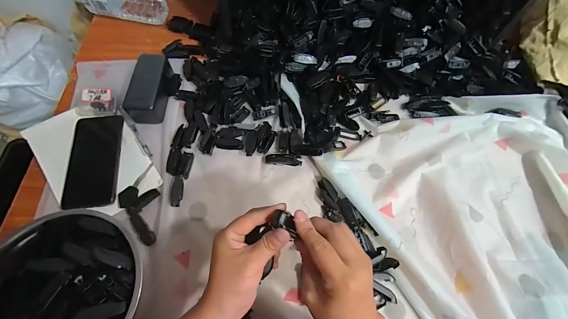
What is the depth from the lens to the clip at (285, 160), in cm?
45.3
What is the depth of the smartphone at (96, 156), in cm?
42.8
